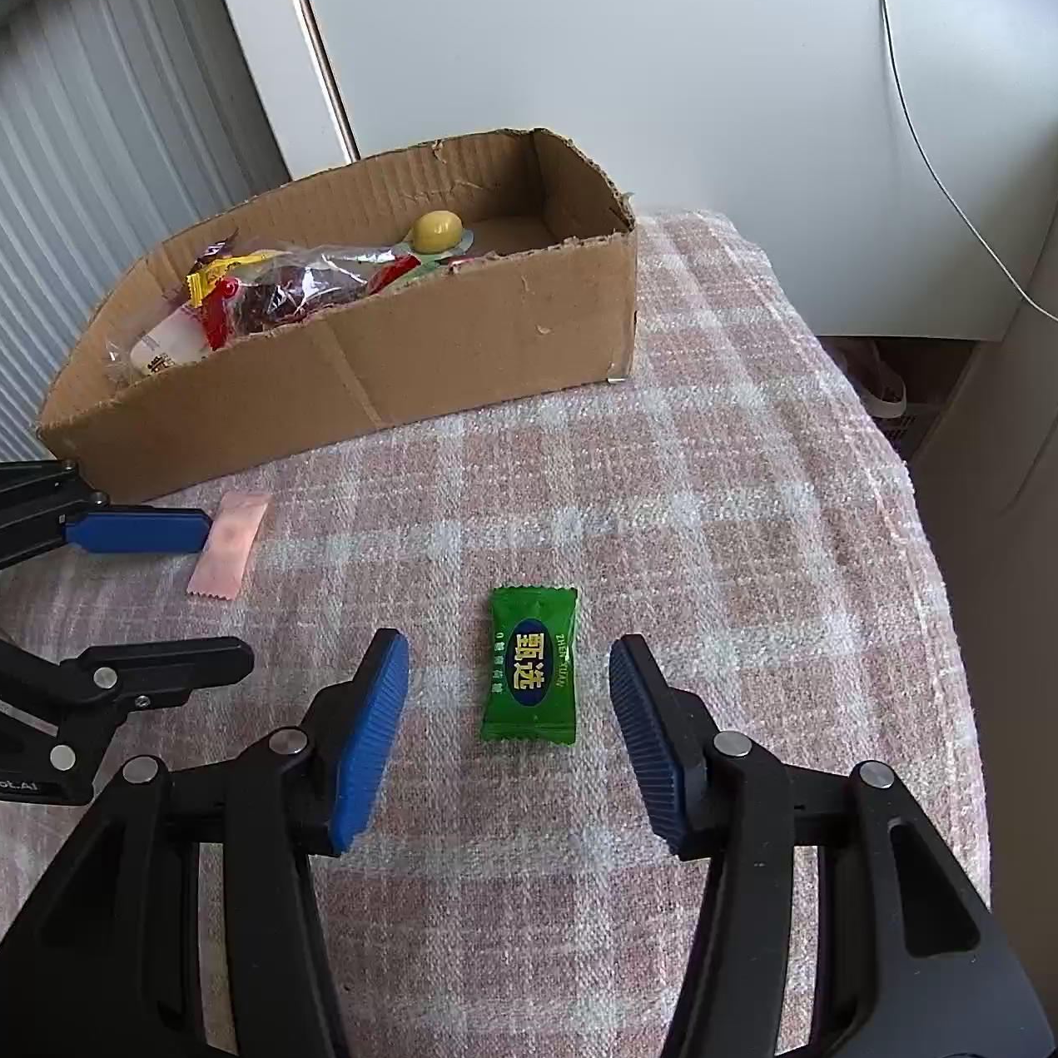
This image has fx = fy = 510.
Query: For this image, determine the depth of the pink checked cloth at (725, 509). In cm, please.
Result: approx. 15.2cm
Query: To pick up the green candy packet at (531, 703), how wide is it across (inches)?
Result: approx. 0.8in
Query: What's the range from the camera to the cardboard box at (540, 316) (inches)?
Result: approx. 6.1in
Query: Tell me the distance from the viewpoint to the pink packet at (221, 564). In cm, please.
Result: approx. 16.8cm
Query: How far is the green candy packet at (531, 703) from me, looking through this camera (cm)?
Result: approx. 12.6cm
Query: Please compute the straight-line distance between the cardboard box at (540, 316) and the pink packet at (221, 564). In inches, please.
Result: approx. 5.6in
